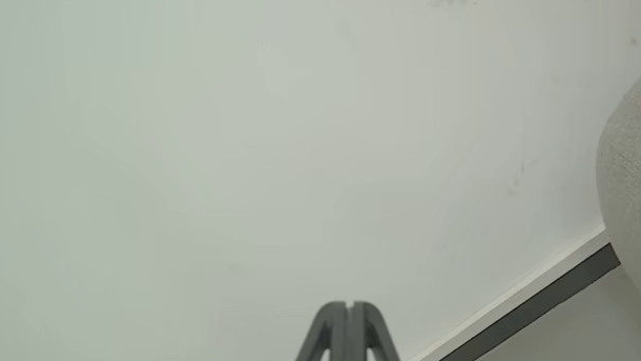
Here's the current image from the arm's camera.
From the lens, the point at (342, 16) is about six hundred seven millimetres away.
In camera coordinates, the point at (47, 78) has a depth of six hundred forty-seven millimetres.
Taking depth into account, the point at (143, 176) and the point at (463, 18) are four hundred thirty-one millimetres apart.
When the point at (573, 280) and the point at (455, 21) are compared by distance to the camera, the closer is the point at (455, 21).
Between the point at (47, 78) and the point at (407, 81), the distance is four hundred nineteen millimetres.
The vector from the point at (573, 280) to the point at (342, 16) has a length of four hundred seventy-seven millimetres.
